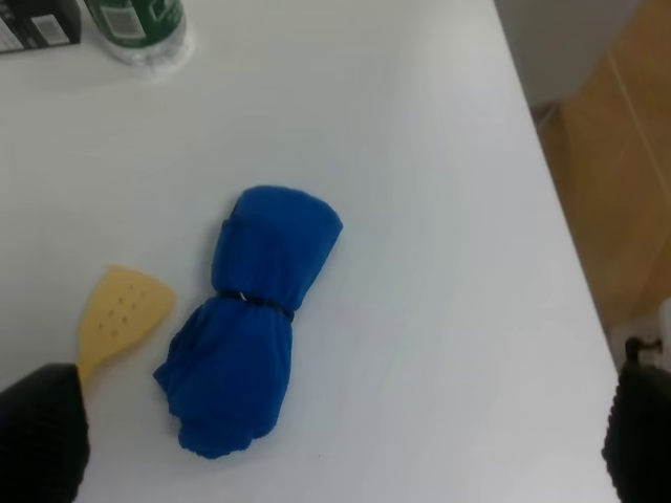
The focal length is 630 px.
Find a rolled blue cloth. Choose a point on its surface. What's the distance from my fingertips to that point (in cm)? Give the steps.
Where the fingertips would meet: at (357, 417), depth ≈ 12.0 cm
Rolled blue cloth: at (252, 313), depth ≈ 36.9 cm
Forward = object depth - fingertip depth = 36.9 - 12.0 = 24.9 cm
Right of the fingertips ≈ -5.2 cm
Down from the fingertips ≈ 0.4 cm
Total distance = sqrt(forward^2 + right^2 + down^2) = sqrt(24.9^2 + (-5.2)^2 + 0.4^2) = 25.4 cm
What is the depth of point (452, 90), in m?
0.474
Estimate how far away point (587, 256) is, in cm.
121.8
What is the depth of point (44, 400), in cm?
10.3
